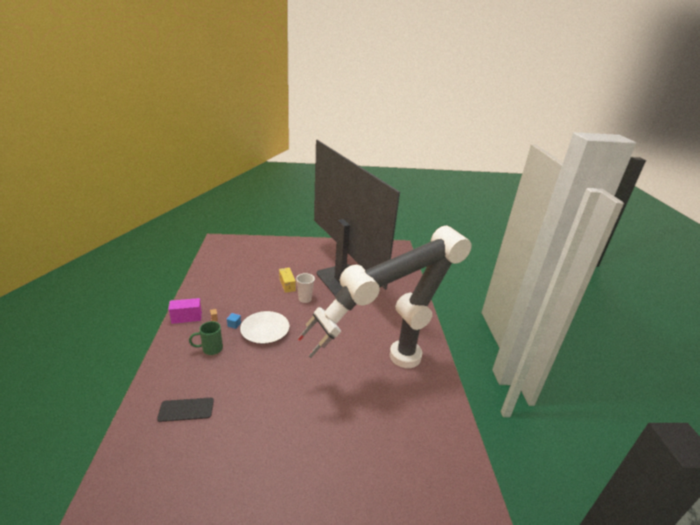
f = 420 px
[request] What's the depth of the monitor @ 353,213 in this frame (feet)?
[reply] roughly 5 ft
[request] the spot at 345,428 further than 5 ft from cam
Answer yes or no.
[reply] no
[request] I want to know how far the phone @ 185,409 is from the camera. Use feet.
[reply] roughly 4 ft
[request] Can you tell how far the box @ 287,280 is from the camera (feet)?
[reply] roughly 5 ft
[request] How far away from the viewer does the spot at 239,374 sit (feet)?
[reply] roughly 4 ft
